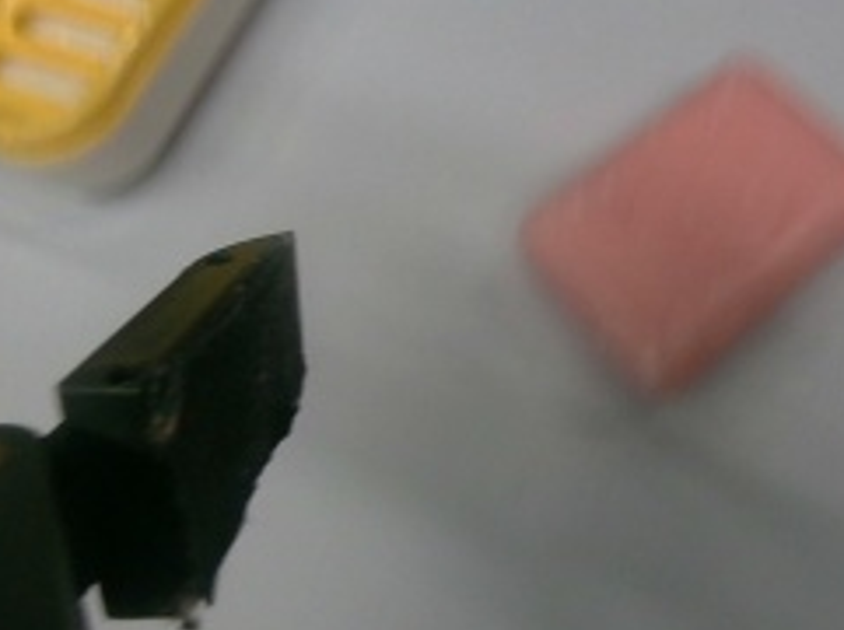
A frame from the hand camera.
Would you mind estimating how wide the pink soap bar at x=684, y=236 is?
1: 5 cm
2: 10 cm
1
